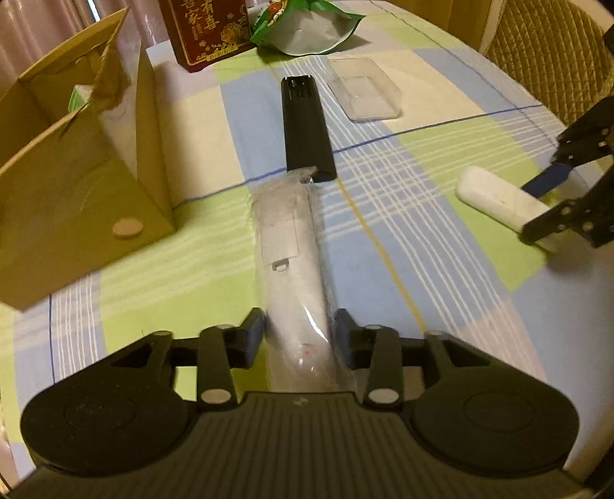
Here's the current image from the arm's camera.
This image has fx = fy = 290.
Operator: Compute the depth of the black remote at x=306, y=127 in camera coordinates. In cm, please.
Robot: Depth: 23.8 cm.
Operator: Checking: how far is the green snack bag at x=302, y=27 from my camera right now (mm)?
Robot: It's 291 mm away.
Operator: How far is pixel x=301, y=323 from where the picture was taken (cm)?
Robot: 13.9 cm, roughly.
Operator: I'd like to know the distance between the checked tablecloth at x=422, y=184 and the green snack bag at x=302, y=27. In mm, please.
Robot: Straight line: 262 mm.
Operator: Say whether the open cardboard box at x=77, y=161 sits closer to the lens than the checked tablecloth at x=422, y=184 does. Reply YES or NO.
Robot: YES.
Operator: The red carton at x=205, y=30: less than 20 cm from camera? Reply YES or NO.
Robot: NO.
